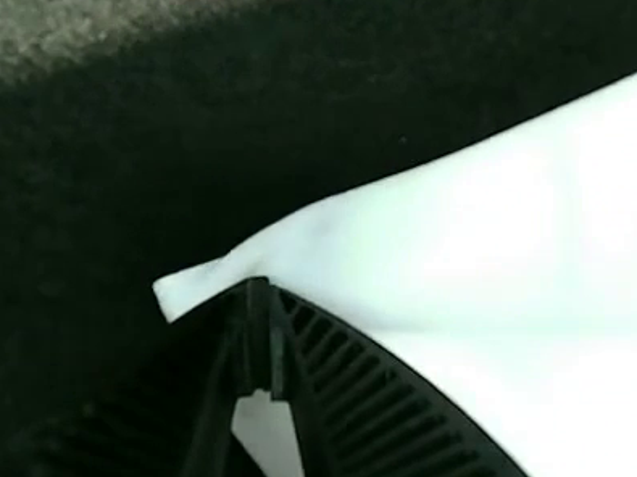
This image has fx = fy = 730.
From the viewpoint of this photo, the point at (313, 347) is 11.2 centimetres away.
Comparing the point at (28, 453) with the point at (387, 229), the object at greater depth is the point at (387, 229).
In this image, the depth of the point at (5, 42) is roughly 12.6 centimetres.
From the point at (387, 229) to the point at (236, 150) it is 3.2 centimetres.
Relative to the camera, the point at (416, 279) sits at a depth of 14.1 centimetres.
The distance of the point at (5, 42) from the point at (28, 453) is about 7.3 centimetres.
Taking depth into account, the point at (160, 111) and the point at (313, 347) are 5.2 centimetres apart.
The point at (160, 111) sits 13.2 centimetres from the camera.
